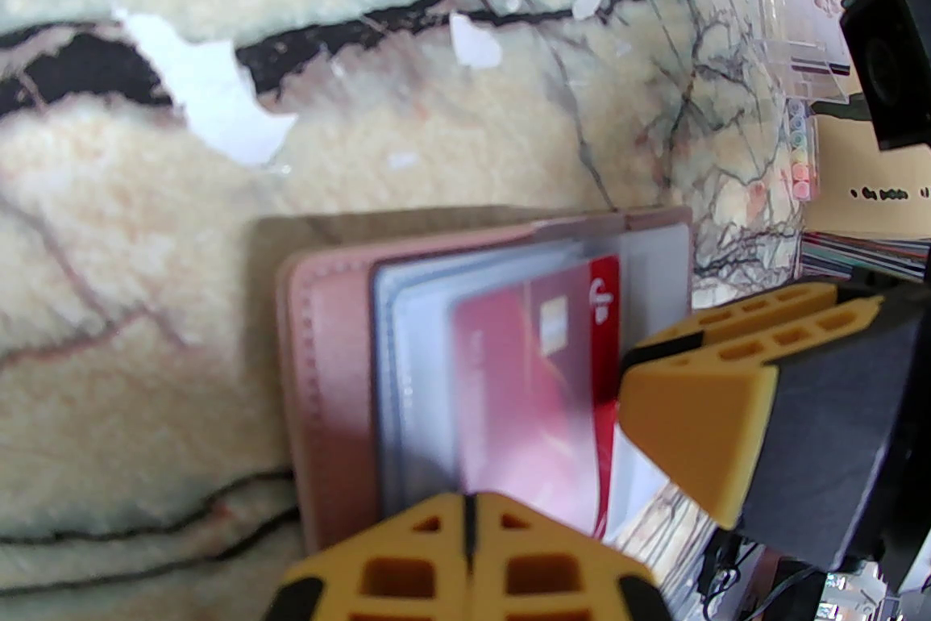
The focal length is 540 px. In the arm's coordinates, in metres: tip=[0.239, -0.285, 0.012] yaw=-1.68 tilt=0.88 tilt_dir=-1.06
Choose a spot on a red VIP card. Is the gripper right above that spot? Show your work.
Red VIP card: pixel (525, 374)
Spot straight below the gripper: (411, 484)
Error right in the picture ~ 0.020 m
Error up in the picture ~ 0.021 m
Picture right, in the arm's axes = (cos(yaw), sin(yaw)) = (cos(-1.68), sin(-1.68)) = (-0.109, -0.994)
Picture up, in the arm's axes = (-sin(yaw), cos(yaw)) = (0.994, -0.109)
Move = error right * picture right + error up * picture up = 0.020 * (-0.109, -0.994) + 0.021 * (0.994, -0.109) = (0.019, -0.022) m
New position = tip + move = (0.239, -0.285) + (0.019, -0.022) = (0.258, -0.307) m
Distance to move = sqrt(0.019**2 + (-0.022)**2) = 0.029 m
Lined up (within 0.02 m)? 0.029 >= 0.02, so no
